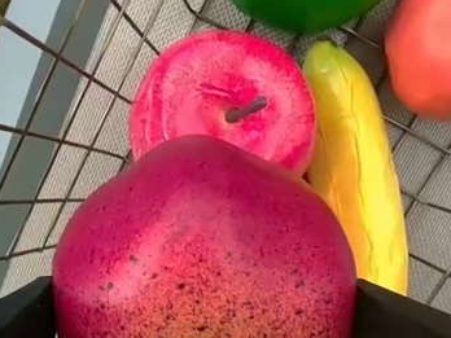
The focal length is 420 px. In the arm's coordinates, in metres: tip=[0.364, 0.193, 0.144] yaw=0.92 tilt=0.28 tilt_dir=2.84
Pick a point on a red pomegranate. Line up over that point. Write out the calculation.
Red pomegranate: pixel (202, 284)
Where the gripper would land: (203, 296)
Offset right in the image ≈ 0.000 m
Offset up in the image ≈ 0.010 m
Image right, in the arm's axes = (cos(yaw), sin(yaw)) = (cos(0.92), sin(0.92)) = (0.606, 0.796)
Image up, in the arm's axes = (-sin(yaw), cos(yaw)) = (-0.796, 0.606)
Move = offset right × image right + offset up × image up = 0.000 × (0.606, 0.796) + 0.010 × (-0.796, 0.606) = (-0.008, 0.006) m
Target = tip + move = (0.364, 0.193) + (-0.008, 0.006) = (0.356, 0.199) m
Distance to move = √((-0.008)² + 0.006²) = 0.010 m
Lined up before moving (within 0.02 m)? 0.010 < 0.02, so yes
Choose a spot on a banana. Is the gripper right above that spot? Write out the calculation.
Banana: pixel (366, 180)
Where the gripper would land: (203, 296)
Offset right in the image ≈ 0.071 m
Offset up in the image ≈ 0.031 m
Image right, in the arm's axes = (cos(yaw), sin(yaw)) = (cos(0.92), sin(0.92)) = (0.606, 0.796)
Image up, in the arm's axes = (-sin(yaw), cos(yaw)) = (-0.796, 0.606)
Move = offset right × image right + offset up × image up = 0.071 × (0.606, 0.796) + 0.031 × (-0.796, 0.606) = (0.018, 0.075) m
Target = tip + move = (0.364, 0.193) + (0.018, 0.075) = (0.382, 0.268) m
Distance to move = √(0.018² + 0.075²) = 0.077 m
Lined up (within 0.02 m)? 0.077 ≥ 0.02, so no
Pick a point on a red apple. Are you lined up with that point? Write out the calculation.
Red apple: pixel (226, 95)
Where the gripper would land: (203, 296)
Offset right in the image ≈ 0.006 m
Offset up in the image ≈ 0.063 m
Image right, in the arm's axes = (cos(yaw), sin(yaw)) = (cos(0.92), sin(0.92)) = (0.606, 0.796)
Image up, in the arm's axes = (-sin(yaw), cos(yaw)) = (-0.796, 0.606)
Move = offset right × image right + offset up × image up = 0.006 × (0.606, 0.796) + 0.063 × (-0.796, 0.606) = (-0.047, 0.043) m
Target = tip + move = (0.364, 0.193) + (-0.047, 0.043) = (0.317, 0.236) m
Distance to move = √((-0.047)² + 0.043²) = 0.064 m
Lined up (within 0.02 m)? 0.064 ≥ 0.02, so no
